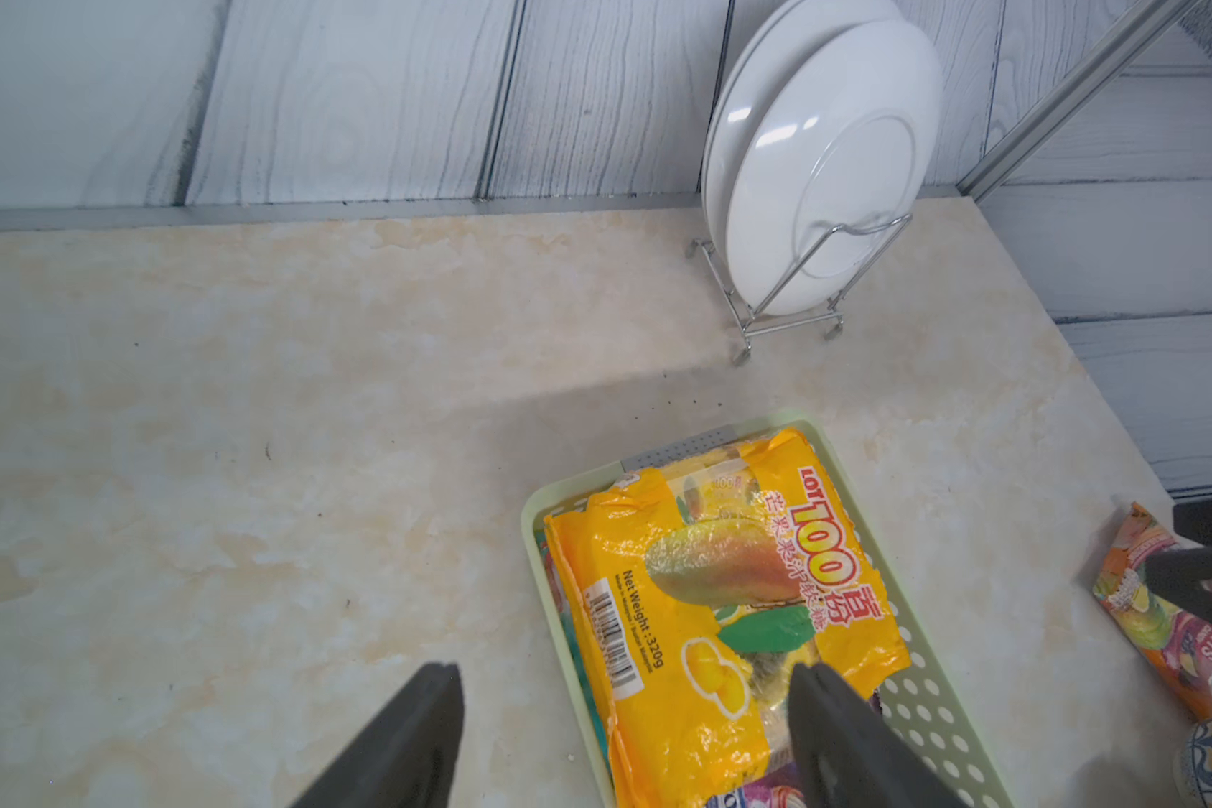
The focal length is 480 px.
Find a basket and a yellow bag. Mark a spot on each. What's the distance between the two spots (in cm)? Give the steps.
Basket: at (922, 710), depth ≈ 28.2 cm
Yellow bag: at (716, 569), depth ≈ 23.6 cm
Offset in the image plane ≈ 16.0 cm
Depth offset = 28.2 - 23.6 = 4.6 cm
Straight-line distance = sqrt(offset in the image plane^2 + depth offset^2) = sqrt(16.0^2 + 4.6^2) = 16.6 cm
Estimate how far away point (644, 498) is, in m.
0.242
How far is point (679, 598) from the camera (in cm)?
22.8
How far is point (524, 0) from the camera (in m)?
0.326
